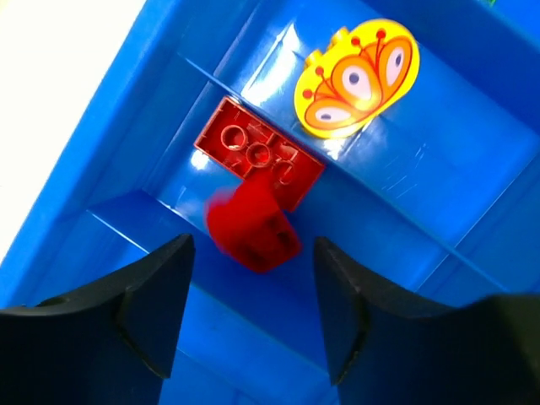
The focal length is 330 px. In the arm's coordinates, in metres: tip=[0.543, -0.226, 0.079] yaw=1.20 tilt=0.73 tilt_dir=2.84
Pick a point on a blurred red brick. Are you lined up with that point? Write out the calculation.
Blurred red brick: pixel (251, 226)
Going straight down, the gripper lands at: (258, 226)
Offset right in the image ≈ -0.004 m
Offset up in the image ≈ -0.001 m
Image right, in the arm's axes = (cos(yaw), sin(yaw)) = (cos(1.20), sin(1.20)) = (0.362, 0.932)
Image up, in the arm's axes = (-sin(yaw), cos(yaw)) = (-0.932, 0.362)
Move = offset right * image right + offset up * image up = -0.004 * (0.362, 0.932) + (-0.001) * (-0.932, 0.362) = (-0.001, -0.004) m
New position = tip + move = (0.543, -0.226) + (-0.001, -0.004) = (0.542, -0.230) m
Length of the move = sqrt((-0.001)^2 + (-0.004)^2) = 0.004 m
Lined up (within 0.02 m)? 0.004 < 0.02, so yes
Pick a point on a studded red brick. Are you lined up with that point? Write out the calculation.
Studded red brick: pixel (258, 157)
Going straight down, the gripper lands at: (258, 226)
Offset right in the image ≈ 0.000 m
Offset up in the image ≈ 0.038 m
Image right, in the arm's axes = (cos(yaw), sin(yaw)) = (cos(1.20), sin(1.20)) = (0.362, 0.932)
Image up, in the arm's axes = (-sin(yaw), cos(yaw)) = (-0.932, 0.362)
Move = offset right * image right + offset up * image up = 0.000 * (0.362, 0.932) + 0.038 * (-0.932, 0.362) = (-0.035, 0.014) m
New position = tip + move = (0.543, -0.226) + (-0.035, 0.014) = (0.508, -0.212) m
Length of the move = sqrt((-0.035)^2 + 0.014^2) = 0.038 m
Lined up (within 0.02 m)? 0.038 >= 0.02, so no
